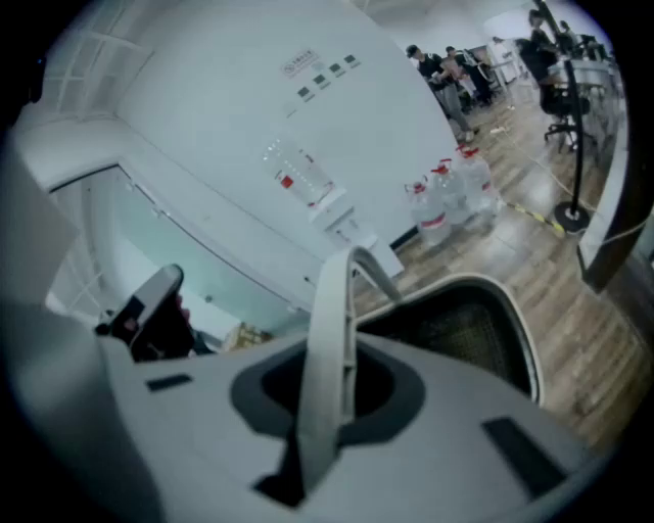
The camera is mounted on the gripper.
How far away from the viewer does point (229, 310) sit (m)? 1.477
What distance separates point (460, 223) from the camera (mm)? 995
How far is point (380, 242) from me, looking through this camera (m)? 1.025
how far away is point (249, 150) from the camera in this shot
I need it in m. 0.818
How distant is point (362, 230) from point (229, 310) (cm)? 159.5
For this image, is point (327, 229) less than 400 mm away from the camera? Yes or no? No.
